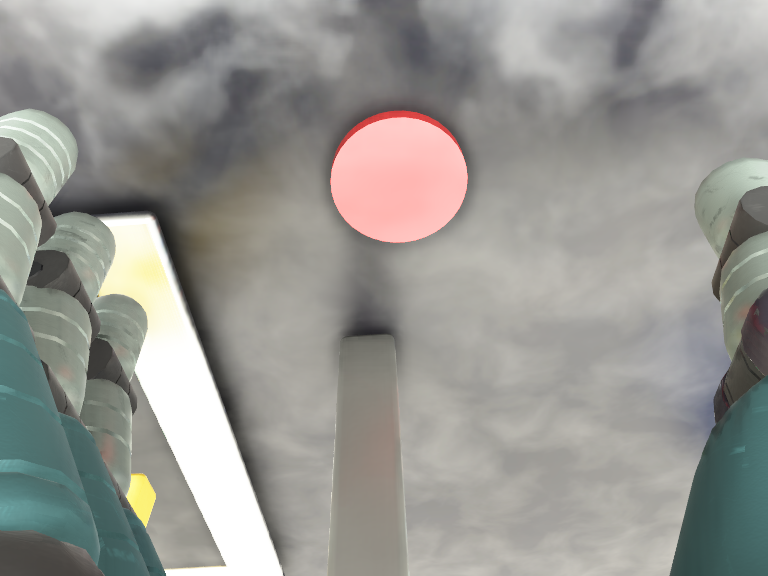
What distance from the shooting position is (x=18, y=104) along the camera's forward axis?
0.230m

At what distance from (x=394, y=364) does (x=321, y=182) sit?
10.0cm

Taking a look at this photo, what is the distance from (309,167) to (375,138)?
3.5 centimetres

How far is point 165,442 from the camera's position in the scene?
337 millimetres

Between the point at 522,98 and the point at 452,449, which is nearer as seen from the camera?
the point at 522,98

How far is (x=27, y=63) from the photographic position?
0.220 meters

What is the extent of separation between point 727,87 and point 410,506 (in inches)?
12.79

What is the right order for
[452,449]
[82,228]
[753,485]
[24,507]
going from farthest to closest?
[452,449] → [82,228] → [753,485] → [24,507]

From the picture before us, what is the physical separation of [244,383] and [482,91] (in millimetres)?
208

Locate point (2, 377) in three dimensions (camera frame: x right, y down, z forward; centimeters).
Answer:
(-5.5, 1.3, 8.0)

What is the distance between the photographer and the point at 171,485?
363 millimetres

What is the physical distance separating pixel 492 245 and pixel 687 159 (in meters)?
0.094

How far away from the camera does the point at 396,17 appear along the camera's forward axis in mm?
214

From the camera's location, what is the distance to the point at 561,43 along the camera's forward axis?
22.1 cm

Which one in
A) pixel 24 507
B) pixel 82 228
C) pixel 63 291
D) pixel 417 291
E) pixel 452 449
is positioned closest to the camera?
pixel 24 507

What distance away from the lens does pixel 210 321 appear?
0.988 feet

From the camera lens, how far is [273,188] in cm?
25.5

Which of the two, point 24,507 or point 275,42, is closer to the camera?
point 24,507

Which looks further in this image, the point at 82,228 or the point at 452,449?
the point at 452,449

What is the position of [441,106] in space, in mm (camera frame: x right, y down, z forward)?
(24, -76, 235)

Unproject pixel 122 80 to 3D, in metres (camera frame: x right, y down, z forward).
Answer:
(-0.105, -0.083, 0.225)

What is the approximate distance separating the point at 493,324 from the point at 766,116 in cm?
15.5

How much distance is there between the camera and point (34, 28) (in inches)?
8.38
